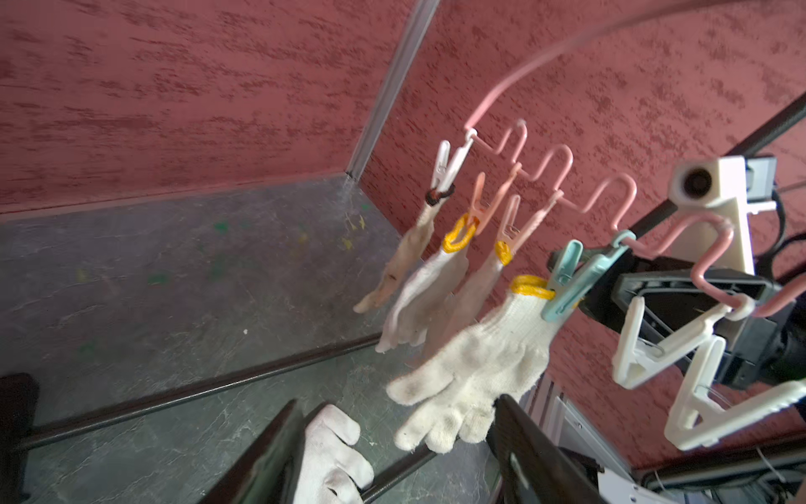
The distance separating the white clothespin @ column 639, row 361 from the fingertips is 17 cm.
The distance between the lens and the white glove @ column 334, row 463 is 36 cm.
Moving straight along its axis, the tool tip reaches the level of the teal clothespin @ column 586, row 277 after 13 cm.
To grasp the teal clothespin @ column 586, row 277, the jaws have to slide right.
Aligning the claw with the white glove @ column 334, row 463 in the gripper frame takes 8 cm left and 31 cm down.
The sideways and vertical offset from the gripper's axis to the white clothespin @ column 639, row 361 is 15 cm right and 5 cm down.
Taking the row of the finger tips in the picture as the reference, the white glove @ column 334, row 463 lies below it.
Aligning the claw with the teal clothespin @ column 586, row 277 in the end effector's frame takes 15 cm right and 3 cm down.
